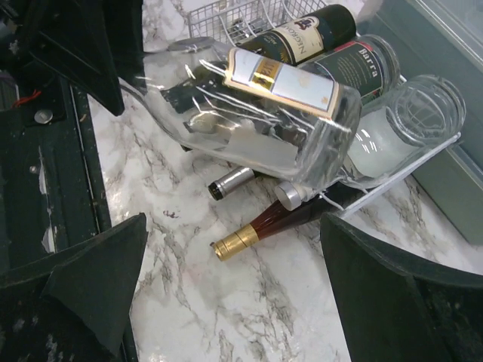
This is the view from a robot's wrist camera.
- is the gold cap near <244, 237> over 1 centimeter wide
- yes
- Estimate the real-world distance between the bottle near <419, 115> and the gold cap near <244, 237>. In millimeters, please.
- approximately 284 millimeters
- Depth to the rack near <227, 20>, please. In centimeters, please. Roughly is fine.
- approximately 60 centimeters
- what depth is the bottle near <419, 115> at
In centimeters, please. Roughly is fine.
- approximately 38 centimeters
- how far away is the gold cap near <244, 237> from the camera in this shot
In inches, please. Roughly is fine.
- approximately 16 inches
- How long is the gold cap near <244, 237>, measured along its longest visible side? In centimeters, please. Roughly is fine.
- approximately 6 centimeters
